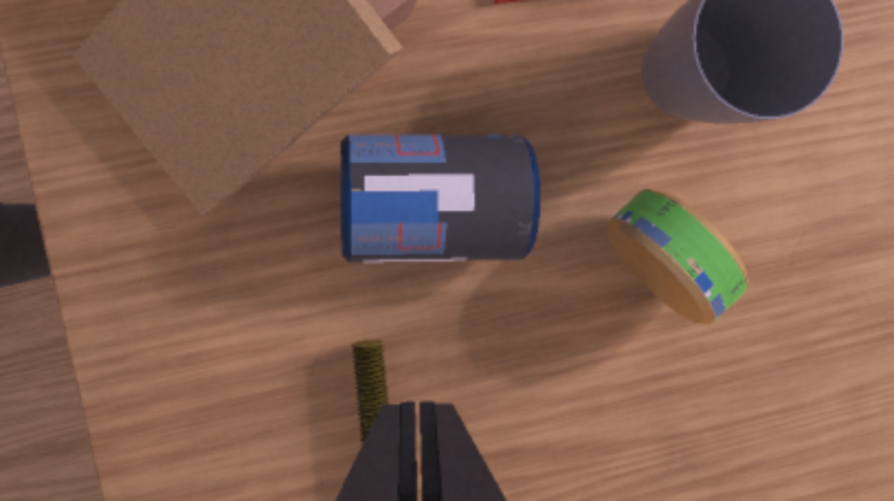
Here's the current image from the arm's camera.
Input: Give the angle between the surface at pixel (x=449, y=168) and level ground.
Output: 26°.
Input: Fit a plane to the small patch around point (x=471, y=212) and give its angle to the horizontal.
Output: 13°.
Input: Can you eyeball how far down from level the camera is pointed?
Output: 82°.
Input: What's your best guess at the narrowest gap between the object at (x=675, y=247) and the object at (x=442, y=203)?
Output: 51 millimetres.
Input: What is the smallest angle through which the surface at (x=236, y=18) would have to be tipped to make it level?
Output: 31°.
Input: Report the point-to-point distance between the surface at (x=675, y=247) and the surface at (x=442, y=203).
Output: 131 millimetres.
